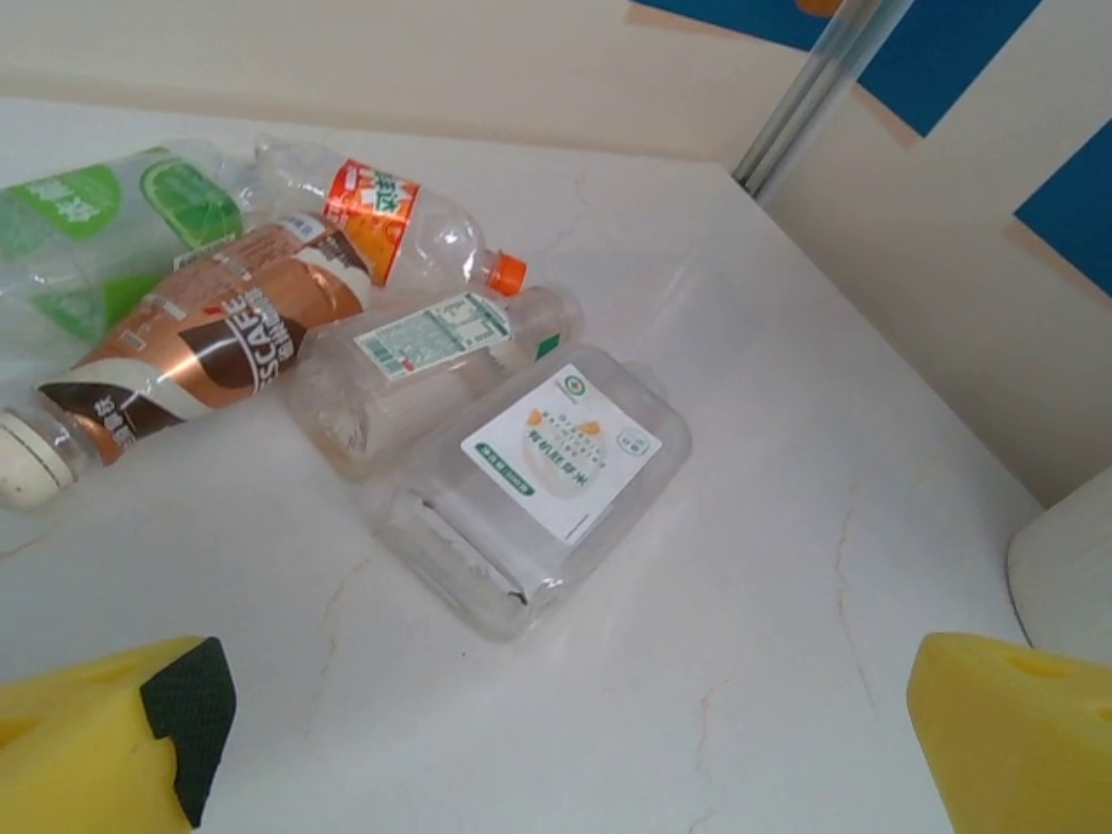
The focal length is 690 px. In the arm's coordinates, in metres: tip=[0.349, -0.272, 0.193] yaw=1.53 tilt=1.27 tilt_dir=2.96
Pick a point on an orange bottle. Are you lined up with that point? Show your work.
Orange bottle: at (391, 212)
Where the gripper would land if it went straight down: below the picture
Offset right in the picture ≈ -0.049 m
Offset up in the picture ≈ 0.283 m
Picture right, in the arm's axes = (cos(yaw), sin(yaw)) = (cos(1.53), sin(1.53)) = (0.041, 0.999)
Picture up, in the arm's axes = (-sin(yaw), cos(yaw)) = (-0.999, 0.041)
Move = offset right × picture right + offset up × picture up = -0.049 × (0.041, 0.999) + 0.283 × (-0.999, 0.041) = (-0.285, -0.037) m
Target = tip + move = (0.349, -0.272) + (-0.285, -0.037) = (0.064, -0.309) m
Distance to move = √((-0.285)² + (-0.037)²) = 0.287 m
Lined up (within 0.02 m)? 0.287 ≥ 0.02, so no
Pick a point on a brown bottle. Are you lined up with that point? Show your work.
Brown bottle: at (193, 357)
Where the gripper would land if it went straight down: below the picture
Offset right in the picture ≈ -0.099 m
Offset up in the picture ≈ 0.157 m
Picture right, in the arm's axes = (cos(yaw), sin(yaw)) = (cos(1.53), sin(1.53)) = (0.041, 0.999)
Picture up, in the arm's axes = (-sin(yaw), cos(yaw)) = (-0.999, 0.041)
Move = offset right × picture right + offset up × picture up = -0.099 × (0.041, 0.999) + 0.157 × (-0.999, 0.041) = (-0.161, -0.092) m
Target = tip + move = (0.349, -0.272) + (-0.161, -0.092) = (0.188, -0.364) m
Distance to move = √((-0.161)² + (-0.092)²) = 0.185 m
Lined up (within 0.02 m)? 0.185 ≥ 0.02, so no
